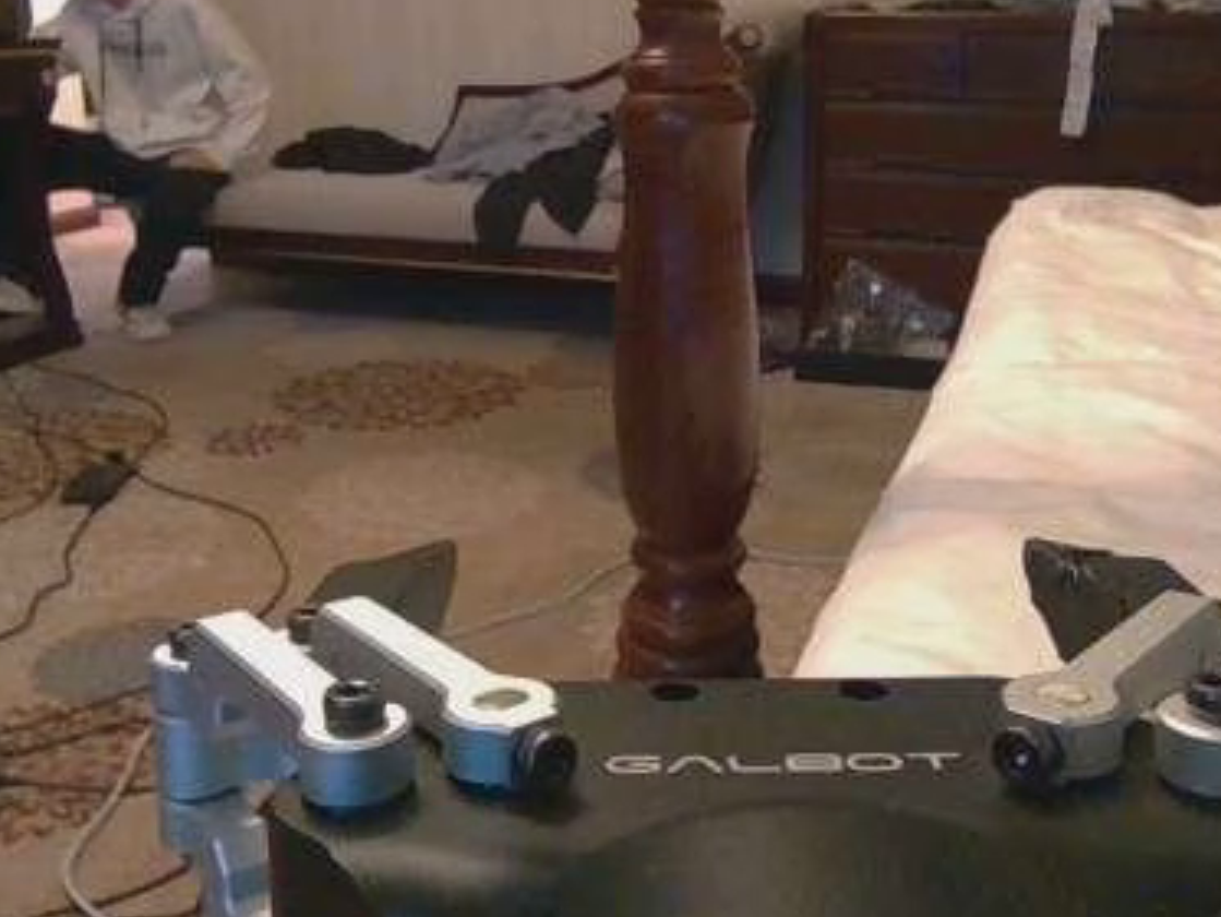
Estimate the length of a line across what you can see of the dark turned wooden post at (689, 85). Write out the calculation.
Physical size ≈ 7.4 cm
Edges: (628, 87), (742, 85)
Size in pixels = sqrt((742 - 628)^2 + (87 - 85)^2) = 114 px
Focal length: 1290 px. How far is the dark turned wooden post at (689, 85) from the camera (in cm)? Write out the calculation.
Distance = focal length * physical size / size in pixels = 1290 * 7.4 / 114 = 83.7 cm
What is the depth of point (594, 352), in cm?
342.3
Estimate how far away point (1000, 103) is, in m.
3.22
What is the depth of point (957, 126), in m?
3.27
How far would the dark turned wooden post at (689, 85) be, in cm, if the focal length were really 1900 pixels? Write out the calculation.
Distance = focal length * physical size / size in pixels = 1900 * 7.4 / 114 = 123.3 cm
